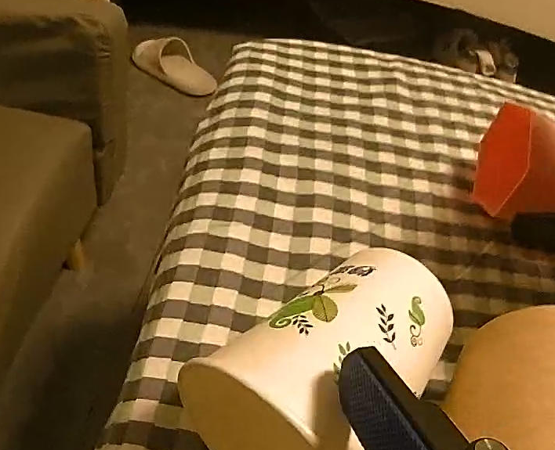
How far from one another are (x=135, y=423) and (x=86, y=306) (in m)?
0.630

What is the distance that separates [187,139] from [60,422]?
658mm

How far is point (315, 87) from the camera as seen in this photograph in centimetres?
33.0

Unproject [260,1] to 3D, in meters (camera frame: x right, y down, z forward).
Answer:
(-0.024, -0.732, 1.483)

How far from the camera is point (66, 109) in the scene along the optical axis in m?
0.607

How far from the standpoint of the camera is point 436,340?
0.506ft

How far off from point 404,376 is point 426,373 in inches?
0.64

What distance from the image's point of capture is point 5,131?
556 millimetres

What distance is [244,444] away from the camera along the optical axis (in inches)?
5.38

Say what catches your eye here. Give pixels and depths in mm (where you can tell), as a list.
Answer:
- brown paper cup (545, 397)
- pink cup (538, 165): 221 mm
- white leaf-print paper cup (318, 382): 122 mm

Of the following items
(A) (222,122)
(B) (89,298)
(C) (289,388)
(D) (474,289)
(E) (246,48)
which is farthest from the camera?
(B) (89,298)

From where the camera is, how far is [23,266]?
49.6 cm

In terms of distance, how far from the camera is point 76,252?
743mm

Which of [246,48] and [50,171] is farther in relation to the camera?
[50,171]

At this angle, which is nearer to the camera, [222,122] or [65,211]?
[222,122]

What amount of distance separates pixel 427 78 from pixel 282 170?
0.556ft

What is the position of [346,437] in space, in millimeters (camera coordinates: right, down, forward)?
(20, 54, 117)

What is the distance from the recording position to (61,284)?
0.753m
